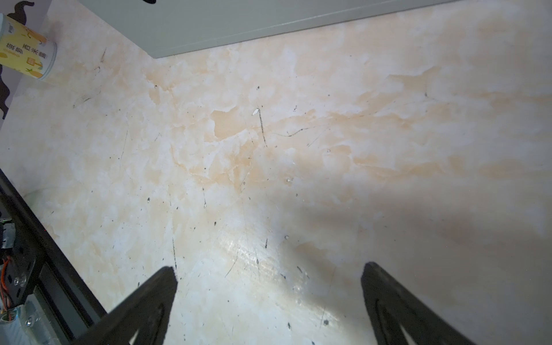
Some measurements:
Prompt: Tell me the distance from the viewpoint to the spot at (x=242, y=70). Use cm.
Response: Around 18.5 centimeters.

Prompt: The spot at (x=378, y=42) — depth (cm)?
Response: 14.1 centimeters.

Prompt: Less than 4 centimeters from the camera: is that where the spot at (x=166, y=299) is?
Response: No

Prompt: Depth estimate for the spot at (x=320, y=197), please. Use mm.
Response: Roughly 140 millimeters from the viewpoint.

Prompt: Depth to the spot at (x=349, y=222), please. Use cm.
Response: Depth: 13.0 centimeters.

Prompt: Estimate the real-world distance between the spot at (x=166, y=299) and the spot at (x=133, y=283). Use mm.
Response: It comes to 152 millimeters.

